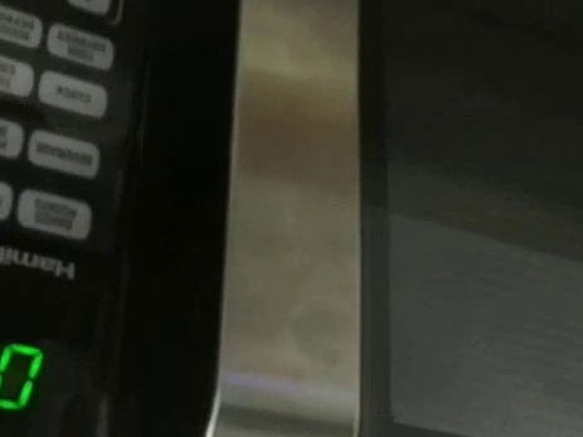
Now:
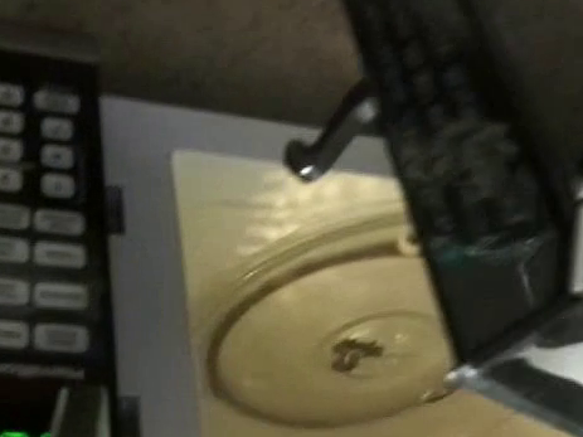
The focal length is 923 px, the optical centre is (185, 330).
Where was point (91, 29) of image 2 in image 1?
out of view
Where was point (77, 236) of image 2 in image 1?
[101, 72]
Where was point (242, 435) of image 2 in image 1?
hidden
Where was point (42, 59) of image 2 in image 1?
out of view
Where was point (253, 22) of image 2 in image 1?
out of view
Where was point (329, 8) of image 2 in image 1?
out of view
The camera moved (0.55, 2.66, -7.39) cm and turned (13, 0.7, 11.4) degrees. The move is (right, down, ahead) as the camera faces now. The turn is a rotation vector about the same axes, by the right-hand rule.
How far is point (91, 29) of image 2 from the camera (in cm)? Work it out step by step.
In image 1: out of view, so can't triangulate
Estimated depth ≈ 41.7 cm
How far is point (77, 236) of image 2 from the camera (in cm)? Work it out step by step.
In image 1: (101, 72)
Lens distortion: small
With the camera's turn undone = (101, 72) rotated by (-13, -0.7, -11.4) degrees = (65, 308)
Shift in y = 308 − 236 = 72 px
Pixels from centre = 308 − 330 = -22 px
Depth = (focal length × move down − pixels from centre × move ahead) ÷ shift = (923 × 2.66 − (-22) × (-7.39)) ÷ 72 = (2455.18 − 162.58) ÷ 72 = 2292.6 ÷ 72 = 31.8 cm
